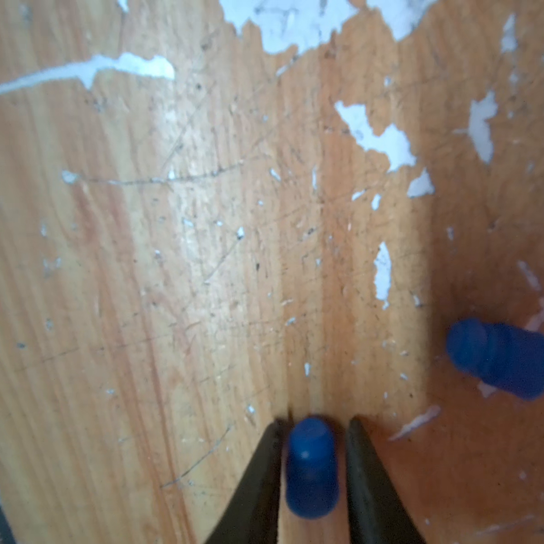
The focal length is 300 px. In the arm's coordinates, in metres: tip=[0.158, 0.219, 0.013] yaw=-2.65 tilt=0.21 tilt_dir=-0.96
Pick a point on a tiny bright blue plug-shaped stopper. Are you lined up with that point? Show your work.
Tiny bright blue plug-shaped stopper: pixel (313, 471)
Spot straight below the gripper: (316, 438)
Error right in the picture ≈ 0.000 m
Error up in the picture ≈ -0.001 m
Picture right, in the arm's axes = (cos(yaw), sin(yaw)) = (cos(-2.65), sin(-2.65)) = (-0.882, -0.472)
Picture up, in the arm's axes = (-sin(yaw), cos(yaw)) = (0.472, -0.882)
Move = error right × picture right + error up × picture up = 0.000 × (-0.882, -0.472) + (-0.001) × (0.472, -0.882) = (0.000, 0.001) m
New position = tip + move = (0.158, 0.219) + (0.000, 0.001) = (0.158, 0.220) m
Length of the move = √(0.000² + 0.001²) = 0.001 m
Lined up (within 0.02 m)? 0.001 < 0.02, so yes
